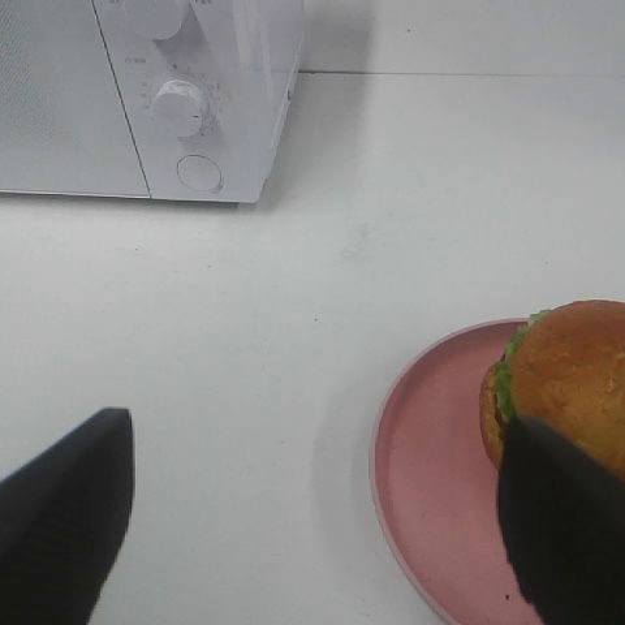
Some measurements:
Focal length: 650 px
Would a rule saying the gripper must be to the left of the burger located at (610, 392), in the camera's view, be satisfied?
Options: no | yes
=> yes
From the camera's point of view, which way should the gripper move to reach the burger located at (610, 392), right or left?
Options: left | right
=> right
